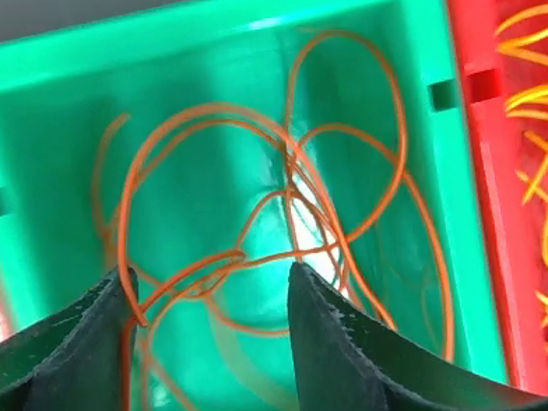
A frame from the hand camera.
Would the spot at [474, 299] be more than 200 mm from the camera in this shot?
No

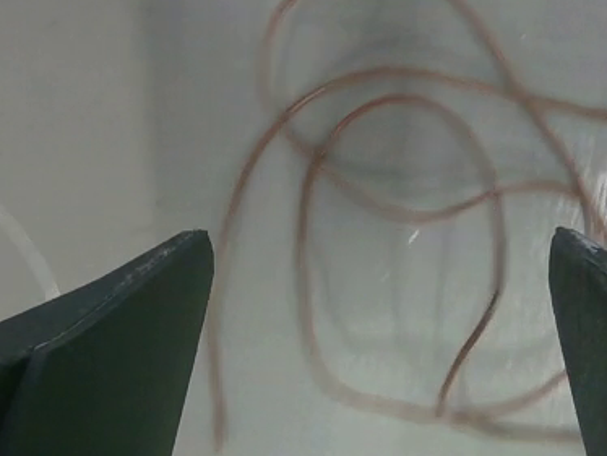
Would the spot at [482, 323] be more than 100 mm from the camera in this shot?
Yes

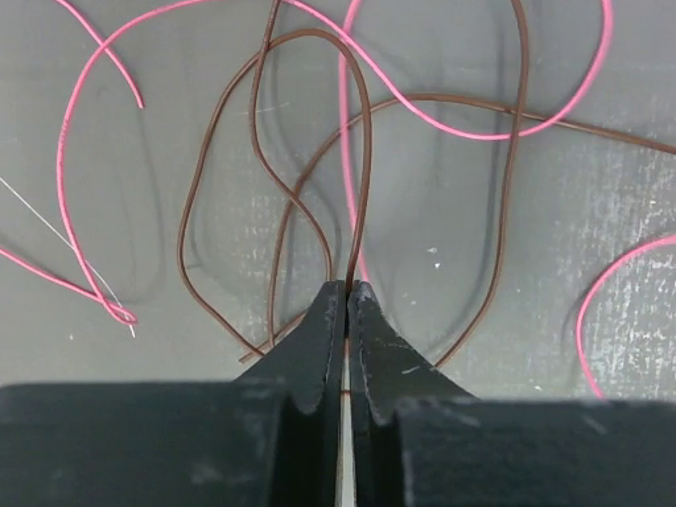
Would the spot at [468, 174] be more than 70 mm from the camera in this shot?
Yes

